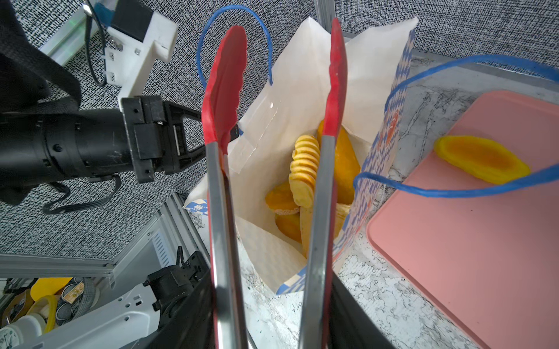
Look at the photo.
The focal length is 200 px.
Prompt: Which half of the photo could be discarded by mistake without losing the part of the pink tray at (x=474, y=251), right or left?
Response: left

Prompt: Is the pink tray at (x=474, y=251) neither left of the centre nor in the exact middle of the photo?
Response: yes

